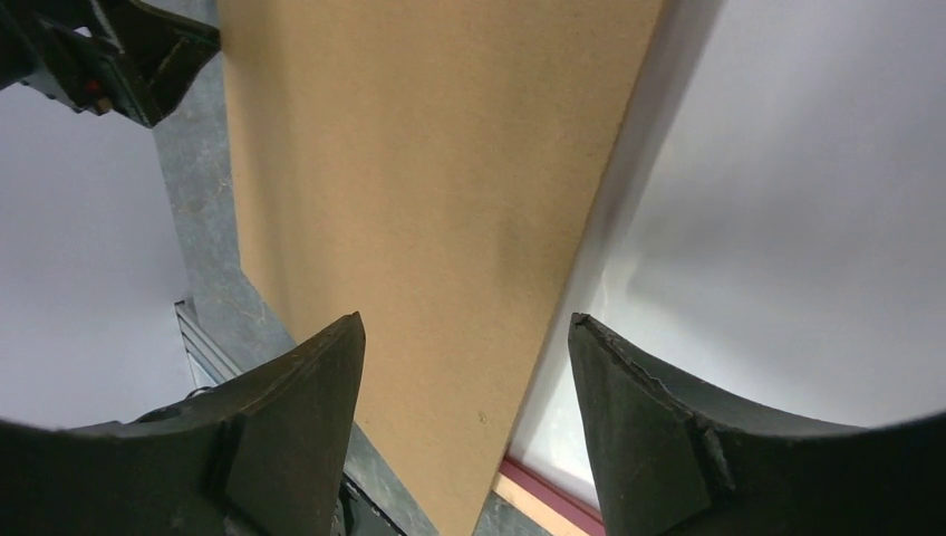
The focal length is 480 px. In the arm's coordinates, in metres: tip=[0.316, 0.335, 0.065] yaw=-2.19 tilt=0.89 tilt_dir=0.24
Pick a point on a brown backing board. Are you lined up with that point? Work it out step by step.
Brown backing board: at (425, 112)
Spot straight below the gripper: (544, 285)
Offset right in the picture ≈ -0.063 m
Offset up in the picture ≈ 0.059 m
Picture right, in the arm's axes = (cos(yaw), sin(yaw)) = (cos(-2.19), sin(-2.19)) = (-0.580, -0.814)
Picture up, in the arm's axes = (-sin(yaw), cos(yaw)) = (0.814, -0.580)
Move = offset right × picture right + offset up × picture up = -0.063 × (-0.580, -0.814) + 0.059 × (0.814, -0.580) = (0.085, 0.017) m
Target = tip + move = (0.316, 0.335) + (0.085, 0.017) = (0.401, 0.352) m
Distance to move = √(0.085² + 0.017²) = 0.087 m
Lined up (within 0.02 m)? 0.087 ≥ 0.02, so no
